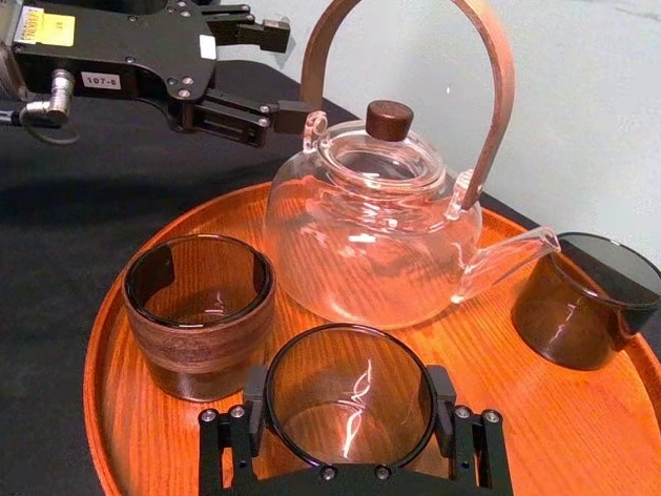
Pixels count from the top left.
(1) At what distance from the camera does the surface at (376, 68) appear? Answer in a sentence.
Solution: The surface at (376, 68) appears at a camera distance of 53.7 cm.
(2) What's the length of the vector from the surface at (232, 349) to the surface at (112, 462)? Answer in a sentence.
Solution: Going straight from the surface at (232, 349) to the surface at (112, 462) covers 6.8 cm.
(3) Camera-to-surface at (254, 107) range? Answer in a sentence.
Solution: The range from the camera to the surface at (254, 107) is 23.2 cm.
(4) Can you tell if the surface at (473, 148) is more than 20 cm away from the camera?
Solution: Yep.
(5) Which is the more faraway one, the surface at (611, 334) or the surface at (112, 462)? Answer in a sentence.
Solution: As for the surface at (611, 334) and the surface at (112, 462), the farther away is the surface at (611, 334).
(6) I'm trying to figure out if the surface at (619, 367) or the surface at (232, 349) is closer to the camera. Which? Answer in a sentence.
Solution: In the depth comparison of the surface at (619, 367) and the surface at (232, 349), the closer one is the surface at (232, 349).
